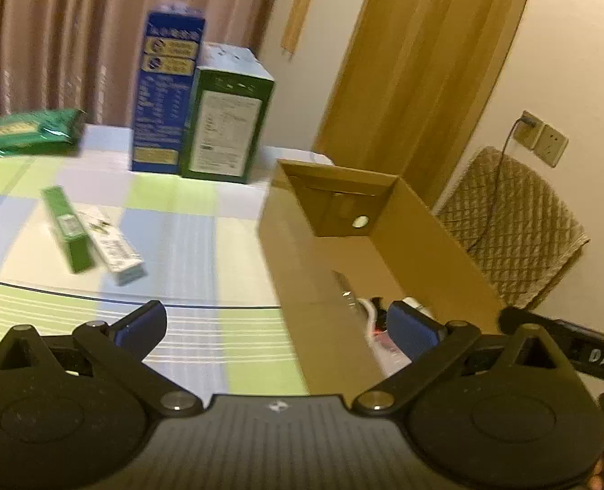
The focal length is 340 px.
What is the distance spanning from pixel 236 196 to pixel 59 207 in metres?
0.304

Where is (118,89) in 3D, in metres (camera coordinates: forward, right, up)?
(1.212, -0.800, 0.679)

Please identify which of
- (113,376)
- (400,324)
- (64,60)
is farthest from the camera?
(64,60)

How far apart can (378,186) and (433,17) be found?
20.00 inches

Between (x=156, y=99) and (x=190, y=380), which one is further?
(x=156, y=99)

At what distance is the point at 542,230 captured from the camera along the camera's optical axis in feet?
2.186

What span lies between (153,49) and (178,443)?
517mm

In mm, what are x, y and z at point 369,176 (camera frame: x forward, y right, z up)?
(500, 103, 104)

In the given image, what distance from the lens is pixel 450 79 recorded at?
30.42 inches

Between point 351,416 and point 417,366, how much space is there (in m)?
0.025

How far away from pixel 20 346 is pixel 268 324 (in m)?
0.341

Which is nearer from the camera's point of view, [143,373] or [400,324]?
[143,373]

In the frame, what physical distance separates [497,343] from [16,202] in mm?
578

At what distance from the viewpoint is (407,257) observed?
513 mm

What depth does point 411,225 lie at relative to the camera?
50.3cm

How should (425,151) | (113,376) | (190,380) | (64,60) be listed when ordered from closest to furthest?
(113,376), (190,380), (425,151), (64,60)

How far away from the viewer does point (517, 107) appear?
30.06 inches

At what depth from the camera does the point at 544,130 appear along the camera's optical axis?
2.263 feet

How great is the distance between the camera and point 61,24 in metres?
0.913

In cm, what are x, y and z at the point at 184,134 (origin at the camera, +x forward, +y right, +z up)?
(51.6, -19.4, 18.4)

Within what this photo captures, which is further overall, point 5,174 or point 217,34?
point 217,34

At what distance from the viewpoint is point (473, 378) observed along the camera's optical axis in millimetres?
66

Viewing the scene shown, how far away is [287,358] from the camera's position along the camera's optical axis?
0.371m
